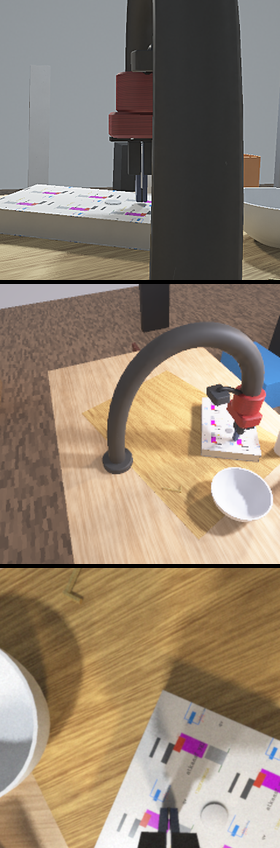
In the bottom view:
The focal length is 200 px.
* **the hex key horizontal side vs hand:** left
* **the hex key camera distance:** 197 mm
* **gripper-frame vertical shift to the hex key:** 210 mm up
